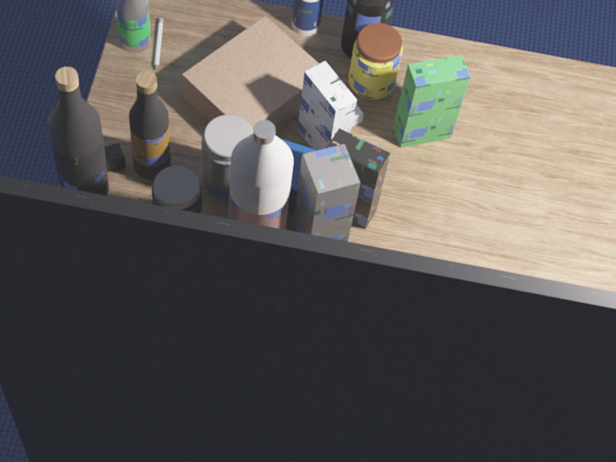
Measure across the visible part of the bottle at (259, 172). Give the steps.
Physical size ≈ 8.6 cm
Opposite edges: (230, 169), (291, 176)
Apparent size = √((291 - 230)² + (176 - 169)²) = 61 px
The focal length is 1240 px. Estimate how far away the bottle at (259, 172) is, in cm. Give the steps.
Depth = focal length · physical size / apparent size = 1240 · 8.6 / 61 = 174.8 cm
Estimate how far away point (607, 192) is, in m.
2.034
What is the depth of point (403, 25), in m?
3.114
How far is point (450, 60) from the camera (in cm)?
192.3
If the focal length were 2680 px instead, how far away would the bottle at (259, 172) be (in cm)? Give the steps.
Depth = focal length · physical size / apparent size = 2680 · 8.6 / 61 = 377.8 cm
